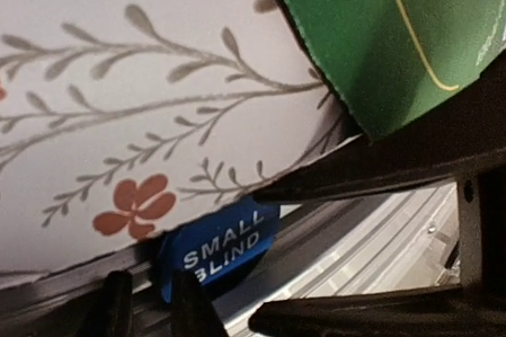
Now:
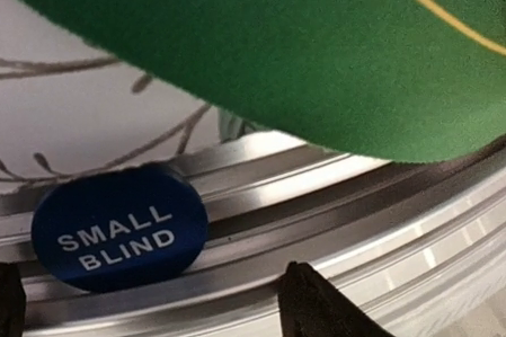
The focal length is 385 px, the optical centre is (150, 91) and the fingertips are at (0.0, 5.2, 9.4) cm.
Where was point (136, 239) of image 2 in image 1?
[237, 244]
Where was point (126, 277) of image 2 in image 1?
[221, 283]
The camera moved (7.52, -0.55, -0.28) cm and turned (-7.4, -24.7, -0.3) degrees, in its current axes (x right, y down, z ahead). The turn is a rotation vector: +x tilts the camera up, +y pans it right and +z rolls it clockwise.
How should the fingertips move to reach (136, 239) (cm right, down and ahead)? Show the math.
In image 1: (237, 244)
Lens distortion: significant, but it mostly cancels in the depth
Without the rotation = (237, 244) rotated by (7.4, 24.7, 0.3) degrees = (434, 216)
Parallax in x = 434 − 136 = 298 px
Pixels from centre = 434 − 150 = 284 px
Depth = (focal length × move right − pixels from centre × move ahead) / parallax = (385 × 7.52 − 284 × (-0.28)) / 298 = (2895.2 − (-79.52)) / 298 = 2974.72 / 298 = 10.0 cm
Right of the camera ≈ -0.4 cm
Down from the camera ≈ 4.0 cm
From the fingertips = (right, down, depth) − fingertips = (-0.4, 4.0, 10.0) − (0.0, 5.2, 9.4) = (-0.4, -1.2, 0.6) cm
Between the fingers? maybe
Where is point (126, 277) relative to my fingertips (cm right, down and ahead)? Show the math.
In image 1: (221, 283)
Lens distortion: significant, but it mostly cancels in the depth
Without the rotation = (221, 283) rotated by (7.4, 24.7, 0.3) degrees = (409, 255)
Parallax in x = 409 − 126 = 283 px
Pixels from centre = 409 − 150 = 259 px
Depth = (focal length × move right − pixels from centre × move ahead) / parallax = (385 × 7.52 − 259 × (-0.28)) / 283 = (2895.2 − (-72.52)) / 283 = 2967.72 / 283 = 10.5 cm
Right of the camera ≈ -0.7 cm
Down from the camera ≈ 5.5 cm
From the fingertips = (right, down, depth) − fingertips = (-0.7, 5.5, 10.5) − (0.0, 5.2, 9.4) = (-0.7, 0.3, 1.1) cm
Between the fingers? maybe
